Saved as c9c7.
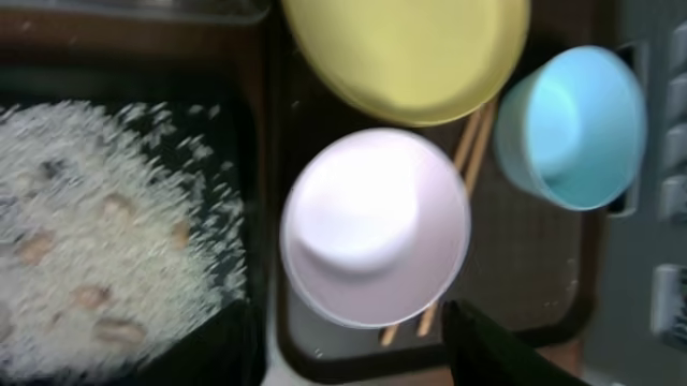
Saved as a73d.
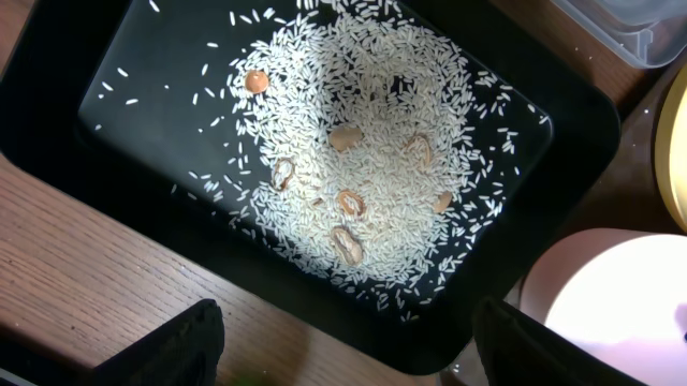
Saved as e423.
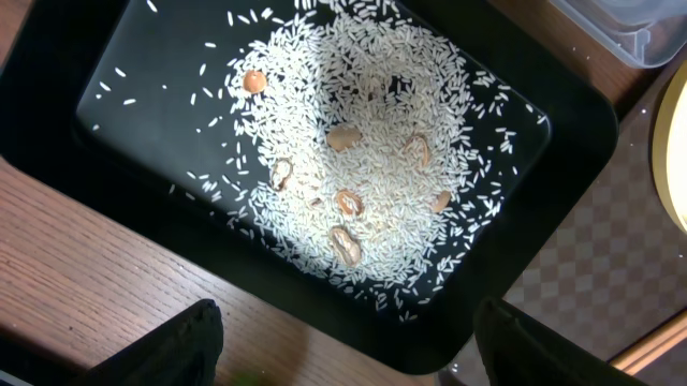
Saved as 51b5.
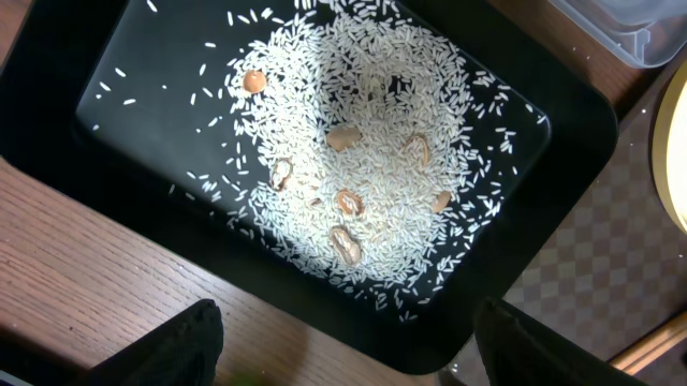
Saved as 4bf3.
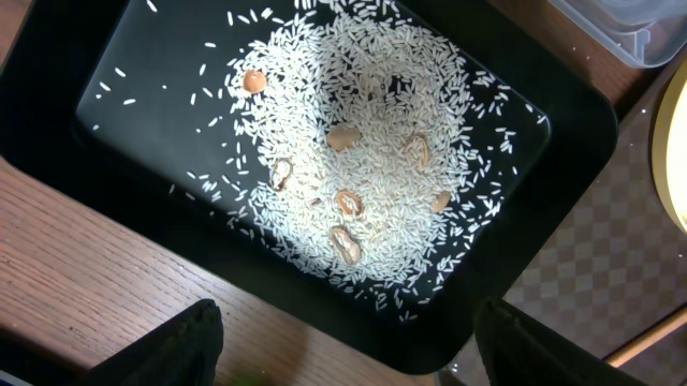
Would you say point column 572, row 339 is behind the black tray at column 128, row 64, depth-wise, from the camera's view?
yes
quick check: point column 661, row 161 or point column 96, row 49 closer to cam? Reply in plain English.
The closer one is point column 96, row 49.
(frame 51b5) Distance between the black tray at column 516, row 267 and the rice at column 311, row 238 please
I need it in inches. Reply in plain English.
It's about 4.8 inches.
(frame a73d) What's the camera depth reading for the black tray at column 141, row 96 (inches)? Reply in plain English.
The camera is 7.7 inches from the black tray at column 141, row 96.
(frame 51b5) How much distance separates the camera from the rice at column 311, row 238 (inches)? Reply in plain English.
That's 8.6 inches.
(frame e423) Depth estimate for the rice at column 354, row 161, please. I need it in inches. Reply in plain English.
Around 8.2 inches.
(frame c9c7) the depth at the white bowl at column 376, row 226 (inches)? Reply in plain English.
The white bowl at column 376, row 226 sits about 10.0 inches away.
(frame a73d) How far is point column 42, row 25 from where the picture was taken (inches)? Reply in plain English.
I'd estimate 6.0 inches.
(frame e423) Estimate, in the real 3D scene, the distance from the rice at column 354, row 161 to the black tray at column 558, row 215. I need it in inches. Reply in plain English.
Looks like 4.7 inches.
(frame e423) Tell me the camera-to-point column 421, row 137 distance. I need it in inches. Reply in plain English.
Depth: 8.3 inches.
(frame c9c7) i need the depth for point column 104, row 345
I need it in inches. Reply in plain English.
Around 8.0 inches.
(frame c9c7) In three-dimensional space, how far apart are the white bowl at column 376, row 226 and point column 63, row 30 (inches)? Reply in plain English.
8.7 inches
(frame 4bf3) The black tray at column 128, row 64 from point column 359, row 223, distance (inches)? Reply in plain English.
Roughly 6.3 inches.
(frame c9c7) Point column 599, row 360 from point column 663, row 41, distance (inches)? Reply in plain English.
That's roughly 11.0 inches.
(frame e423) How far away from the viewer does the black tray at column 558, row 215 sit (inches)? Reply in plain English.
7.7 inches from the camera.
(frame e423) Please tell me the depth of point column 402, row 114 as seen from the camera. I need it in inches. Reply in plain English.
It's roughly 8.1 inches from the lens.
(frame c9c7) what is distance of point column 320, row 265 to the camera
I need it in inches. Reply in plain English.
About 9.6 inches.
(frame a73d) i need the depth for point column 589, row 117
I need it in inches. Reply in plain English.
The camera is 7.4 inches from point column 589, row 117.
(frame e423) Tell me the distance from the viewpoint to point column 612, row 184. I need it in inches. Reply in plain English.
Around 8.9 inches.
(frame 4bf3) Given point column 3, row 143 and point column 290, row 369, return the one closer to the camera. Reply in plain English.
That's point column 3, row 143.
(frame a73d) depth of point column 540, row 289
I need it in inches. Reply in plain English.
Depth: 8.1 inches.
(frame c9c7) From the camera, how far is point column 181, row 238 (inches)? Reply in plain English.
Roughly 8.5 inches.
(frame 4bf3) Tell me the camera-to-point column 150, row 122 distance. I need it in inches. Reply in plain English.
Roughly 7.8 inches from the viewpoint.
